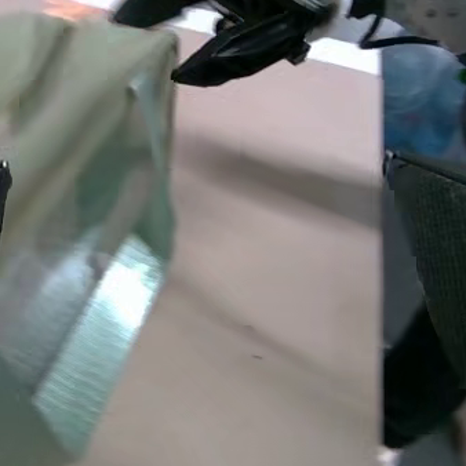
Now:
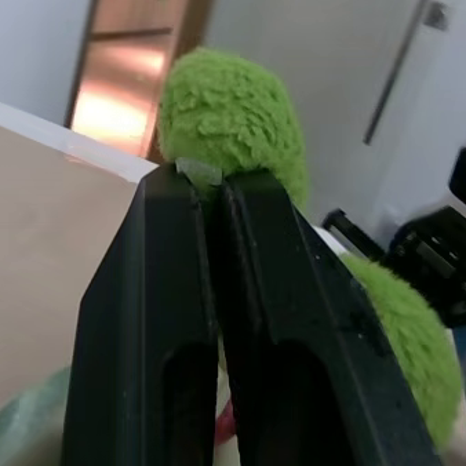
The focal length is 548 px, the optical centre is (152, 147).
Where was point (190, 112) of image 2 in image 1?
moved
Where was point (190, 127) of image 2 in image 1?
moved
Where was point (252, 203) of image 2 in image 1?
on the gripper
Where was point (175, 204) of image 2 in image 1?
on the gripper
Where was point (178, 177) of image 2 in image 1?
on the gripper
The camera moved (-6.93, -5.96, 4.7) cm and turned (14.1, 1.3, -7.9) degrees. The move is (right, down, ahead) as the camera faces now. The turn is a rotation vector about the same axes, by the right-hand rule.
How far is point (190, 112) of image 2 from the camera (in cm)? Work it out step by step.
Match in image 1: it moved, so can't triangulate
Estimated depth ≈ 8.9 cm
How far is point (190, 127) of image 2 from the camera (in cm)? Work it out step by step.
Match in image 1: it moved, so can't triangulate
Estimated depth ≈ 8.8 cm
